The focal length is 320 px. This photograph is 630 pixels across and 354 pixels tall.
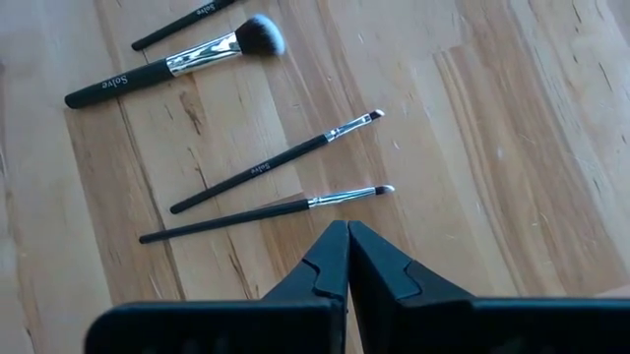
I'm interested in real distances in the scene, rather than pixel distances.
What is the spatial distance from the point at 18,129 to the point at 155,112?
0.090 meters

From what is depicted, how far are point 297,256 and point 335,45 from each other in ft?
0.438

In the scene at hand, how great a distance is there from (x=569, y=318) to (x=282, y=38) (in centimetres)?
20.6

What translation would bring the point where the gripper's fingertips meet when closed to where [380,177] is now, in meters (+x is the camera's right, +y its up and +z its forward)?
(0.026, 0.019, 0.085)

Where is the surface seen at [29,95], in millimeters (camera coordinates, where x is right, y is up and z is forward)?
(-190, 54, 207)

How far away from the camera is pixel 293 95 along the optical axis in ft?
0.661

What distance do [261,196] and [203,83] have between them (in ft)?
0.269

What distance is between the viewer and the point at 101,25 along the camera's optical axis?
0.210 meters

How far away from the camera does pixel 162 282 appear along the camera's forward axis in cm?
19.1

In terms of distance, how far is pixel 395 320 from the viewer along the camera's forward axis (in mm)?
60

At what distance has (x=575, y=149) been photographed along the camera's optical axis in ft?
0.631

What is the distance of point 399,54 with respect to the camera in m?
0.202

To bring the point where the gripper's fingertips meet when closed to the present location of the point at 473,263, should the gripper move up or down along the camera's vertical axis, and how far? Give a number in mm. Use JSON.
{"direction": "down", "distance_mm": 31}

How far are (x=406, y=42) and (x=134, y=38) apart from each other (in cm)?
17.7

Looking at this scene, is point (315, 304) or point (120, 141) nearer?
point (315, 304)

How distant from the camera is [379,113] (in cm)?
19.6

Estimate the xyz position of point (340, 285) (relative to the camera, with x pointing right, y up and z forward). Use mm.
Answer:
(4, -21, 63)

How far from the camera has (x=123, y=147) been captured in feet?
0.660

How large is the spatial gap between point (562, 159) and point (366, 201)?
0.397ft

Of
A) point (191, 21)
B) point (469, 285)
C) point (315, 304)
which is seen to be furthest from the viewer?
point (191, 21)

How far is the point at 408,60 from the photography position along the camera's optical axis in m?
0.202

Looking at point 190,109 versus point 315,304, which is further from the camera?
point 190,109

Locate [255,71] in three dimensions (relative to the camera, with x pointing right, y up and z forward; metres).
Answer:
(-0.041, 0.068, 0.204)

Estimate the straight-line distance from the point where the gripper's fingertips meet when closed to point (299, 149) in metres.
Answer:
0.097

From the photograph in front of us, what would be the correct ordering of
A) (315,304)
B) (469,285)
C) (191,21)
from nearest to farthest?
1. (315,304)
2. (469,285)
3. (191,21)

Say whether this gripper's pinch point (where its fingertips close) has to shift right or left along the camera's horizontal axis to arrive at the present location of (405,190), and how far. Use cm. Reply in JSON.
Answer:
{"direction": "right", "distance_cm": 4.0}

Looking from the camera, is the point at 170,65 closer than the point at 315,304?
No
